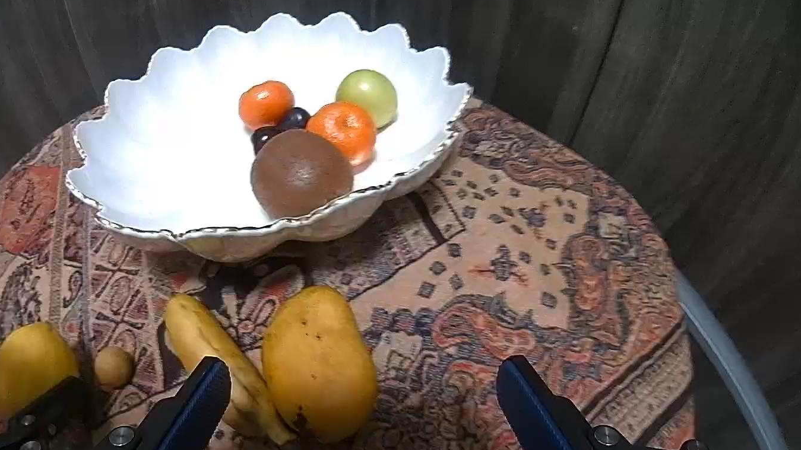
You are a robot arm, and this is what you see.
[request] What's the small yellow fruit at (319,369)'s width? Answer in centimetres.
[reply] approx. 4.6 cm
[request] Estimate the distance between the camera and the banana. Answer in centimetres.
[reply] approx. 16.3 cm
